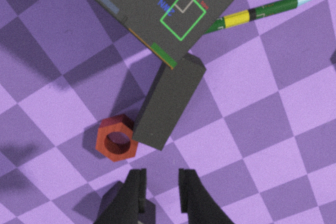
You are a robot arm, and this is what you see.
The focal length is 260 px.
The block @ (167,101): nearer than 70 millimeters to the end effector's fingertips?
no

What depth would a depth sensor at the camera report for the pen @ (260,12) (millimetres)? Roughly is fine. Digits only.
167

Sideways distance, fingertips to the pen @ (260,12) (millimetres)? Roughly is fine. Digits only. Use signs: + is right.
63

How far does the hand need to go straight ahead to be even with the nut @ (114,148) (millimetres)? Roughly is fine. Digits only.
108

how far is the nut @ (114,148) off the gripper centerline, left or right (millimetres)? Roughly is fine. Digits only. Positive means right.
-38

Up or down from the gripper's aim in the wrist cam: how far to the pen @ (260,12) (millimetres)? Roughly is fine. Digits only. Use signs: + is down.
-43

